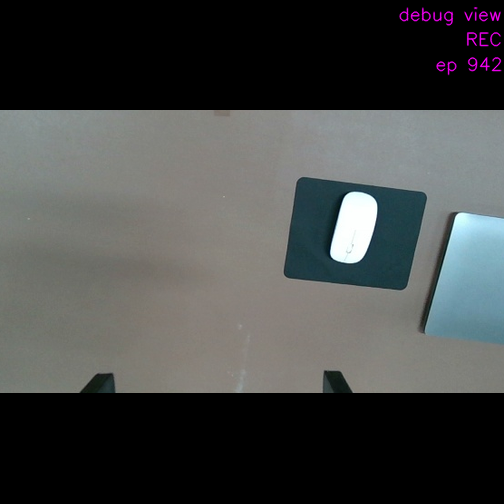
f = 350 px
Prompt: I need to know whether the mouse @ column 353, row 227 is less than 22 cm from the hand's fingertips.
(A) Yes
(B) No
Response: B

